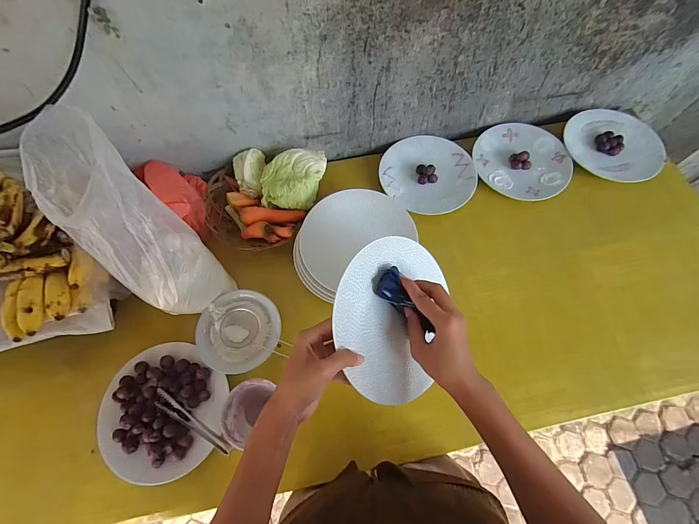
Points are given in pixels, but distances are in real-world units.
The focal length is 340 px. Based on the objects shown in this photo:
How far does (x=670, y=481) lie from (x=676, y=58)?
138.5 cm

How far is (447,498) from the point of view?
38.0cm

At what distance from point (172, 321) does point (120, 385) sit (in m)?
0.12

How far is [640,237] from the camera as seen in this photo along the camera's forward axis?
2.168ft

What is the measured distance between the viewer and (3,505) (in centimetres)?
53.3

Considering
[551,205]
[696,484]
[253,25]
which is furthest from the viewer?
[696,484]

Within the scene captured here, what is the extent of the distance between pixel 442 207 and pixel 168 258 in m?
0.50

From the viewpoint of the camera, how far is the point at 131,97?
0.54 m

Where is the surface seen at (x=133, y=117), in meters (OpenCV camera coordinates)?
(-0.366, -0.244, 0.573)

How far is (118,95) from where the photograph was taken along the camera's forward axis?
52.9cm

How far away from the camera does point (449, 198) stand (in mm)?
692

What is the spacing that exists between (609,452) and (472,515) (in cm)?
127.1

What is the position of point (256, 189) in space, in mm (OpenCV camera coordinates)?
(-185, -145, 673)

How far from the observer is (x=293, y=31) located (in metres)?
0.50

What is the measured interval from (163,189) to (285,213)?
21.6 cm

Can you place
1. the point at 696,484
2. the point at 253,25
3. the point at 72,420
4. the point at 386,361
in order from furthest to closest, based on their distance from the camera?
the point at 696,484, the point at 72,420, the point at 253,25, the point at 386,361

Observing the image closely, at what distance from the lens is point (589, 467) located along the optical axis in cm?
122.2

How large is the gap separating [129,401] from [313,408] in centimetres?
36.6

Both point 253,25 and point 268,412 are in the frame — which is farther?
point 253,25

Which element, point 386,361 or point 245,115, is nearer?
point 386,361

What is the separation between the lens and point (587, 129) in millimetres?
774

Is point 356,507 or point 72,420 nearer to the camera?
point 356,507

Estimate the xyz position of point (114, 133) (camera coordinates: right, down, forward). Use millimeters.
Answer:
(-407, -223, 585)
